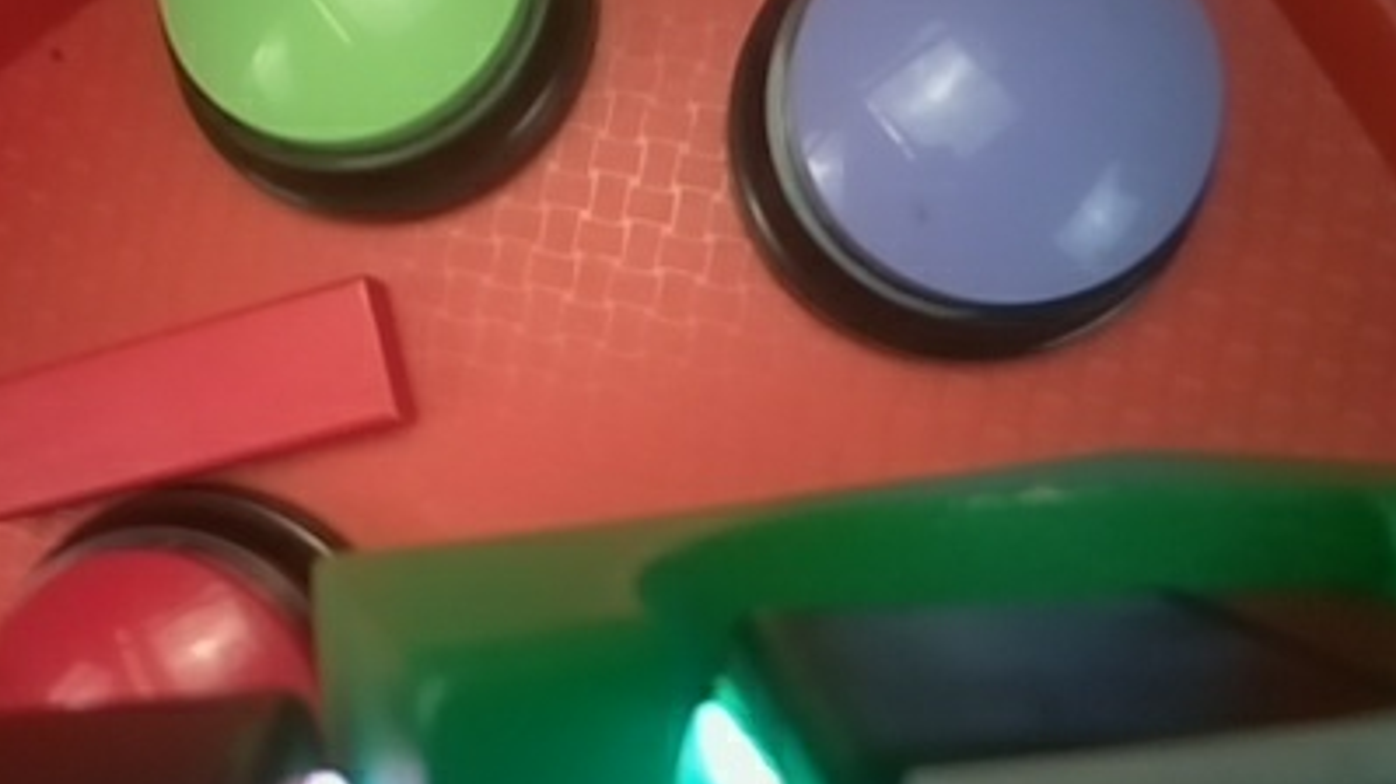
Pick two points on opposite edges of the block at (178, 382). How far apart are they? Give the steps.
Real size ≈ 2.9 cm
Edges: (166, 333), (201, 472)
Size in the image = √((201 − 166)² + (472 − 333)²) = 143 px
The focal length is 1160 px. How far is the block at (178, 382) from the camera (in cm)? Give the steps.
Distance = focal length × real size ÷ size in the image = 1160 × 2.9 ÷ 143 = 23.5 cm
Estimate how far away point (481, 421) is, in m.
0.236
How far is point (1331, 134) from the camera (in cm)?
21.9
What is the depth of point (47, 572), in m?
0.222
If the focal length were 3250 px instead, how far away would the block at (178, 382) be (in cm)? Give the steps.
Distance = focal length × real size ÷ size in the image = 3250 × 2.9 ÷ 143 = 65.9 cm
